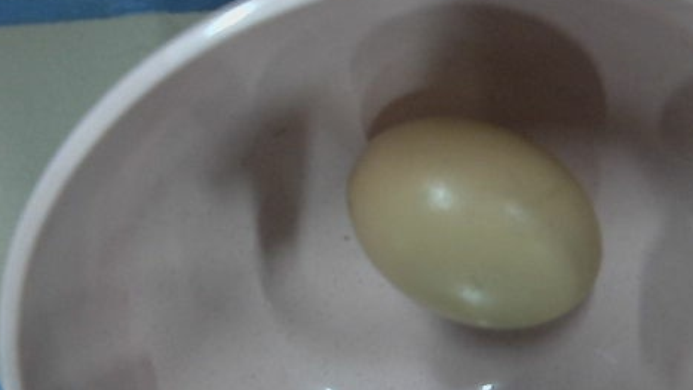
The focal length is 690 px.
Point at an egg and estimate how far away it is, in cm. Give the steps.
Location: (466, 214)
Endpoints: (356, 163), (592, 281)
Span in the image = √((592 − 356)² + (281 − 163)²) = 264 px
Actual span ≈ 5.6 cm
Distance from the camera = focal length × actual span / span in the image = 690 × 5.6 / 264 = 14.6 cm
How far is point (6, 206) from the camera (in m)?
0.176
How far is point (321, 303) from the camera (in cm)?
17.9
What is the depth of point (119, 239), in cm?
12.7
